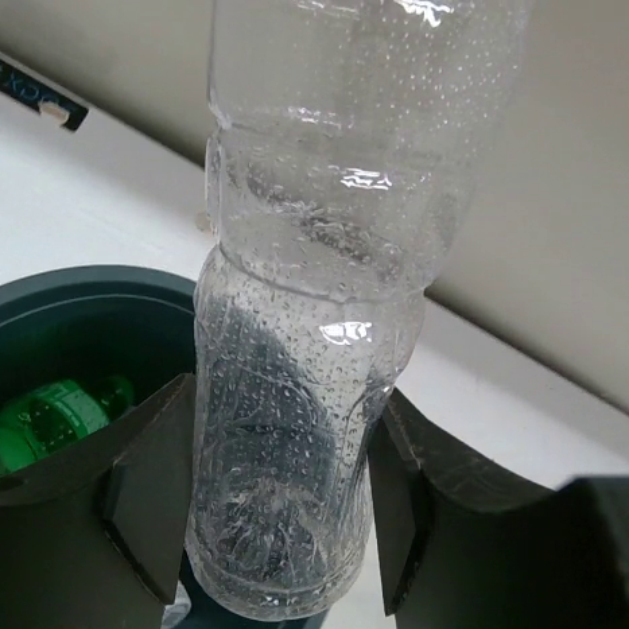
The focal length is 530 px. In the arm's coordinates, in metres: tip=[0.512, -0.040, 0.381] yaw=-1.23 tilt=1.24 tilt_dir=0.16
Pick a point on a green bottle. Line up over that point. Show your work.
Green bottle: pixel (45, 420)
Where the gripper would land: (283, 387)
Offset right in the picture ≈ -0.054 m
Offset up in the picture ≈ 0.014 m, after correcting for the viewing angle (in raw pixels, the point is below the landing spot)
Picture right, in the arm's axes = (cos(yaw), sin(yaw)) = (cos(-1.23), sin(-1.23)) = (0.334, -0.942)
Picture up, in the arm's axes = (-sin(yaw), cos(yaw)) = (0.942, 0.334)
Move = offset right × picture right + offset up × picture up = -0.054 × (0.334, -0.942) + 0.014 × (0.942, 0.334) = (-0.005, 0.056) m
Goal = tip + move = (0.512, -0.040) + (-0.005, 0.056) = (0.507, 0.016) m
Distance to move = √((-0.005)² + 0.056²) = 0.056 m
Already lined up (within 0.02 m)? 0.056 ≥ 0.02, so no
